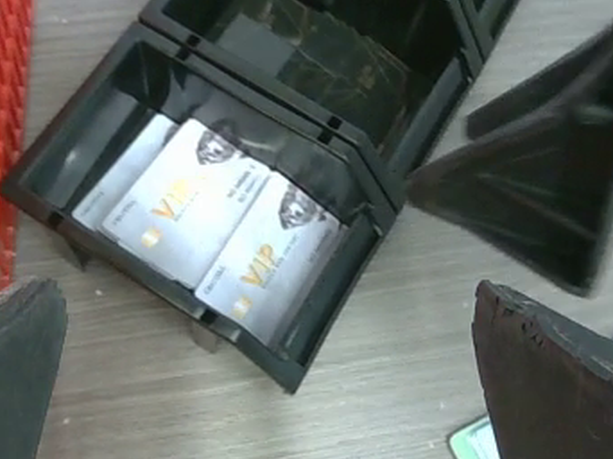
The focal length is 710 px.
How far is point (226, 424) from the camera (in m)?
0.39
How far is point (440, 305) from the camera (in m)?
0.43
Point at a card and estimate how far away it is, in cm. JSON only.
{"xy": [187, 203], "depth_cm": 40.7}
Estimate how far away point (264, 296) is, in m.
0.40
